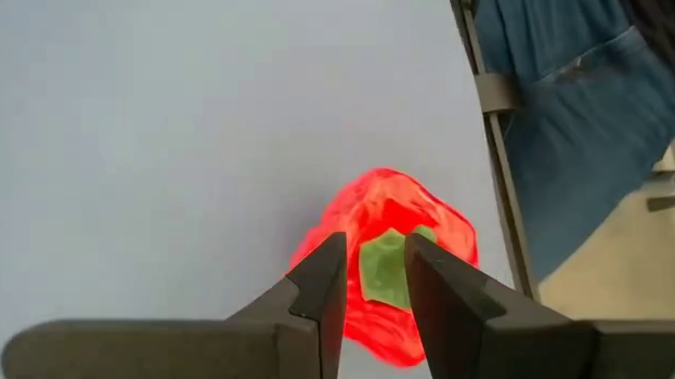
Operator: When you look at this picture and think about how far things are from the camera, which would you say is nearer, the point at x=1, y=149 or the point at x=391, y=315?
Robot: The point at x=391, y=315.
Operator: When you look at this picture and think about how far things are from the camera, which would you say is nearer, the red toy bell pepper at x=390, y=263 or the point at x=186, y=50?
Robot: The red toy bell pepper at x=390, y=263.
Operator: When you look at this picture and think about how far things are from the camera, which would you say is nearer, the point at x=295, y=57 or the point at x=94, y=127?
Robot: The point at x=94, y=127.
